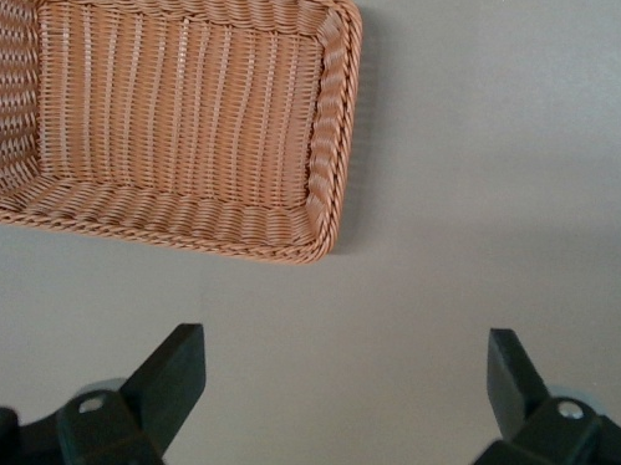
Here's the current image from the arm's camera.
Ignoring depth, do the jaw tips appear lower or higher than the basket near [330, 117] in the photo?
lower
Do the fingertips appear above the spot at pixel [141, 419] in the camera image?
yes
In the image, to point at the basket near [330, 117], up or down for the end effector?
up
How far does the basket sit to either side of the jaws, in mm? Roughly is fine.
33 millimetres left
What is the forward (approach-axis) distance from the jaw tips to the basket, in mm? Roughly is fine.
285 millimetres
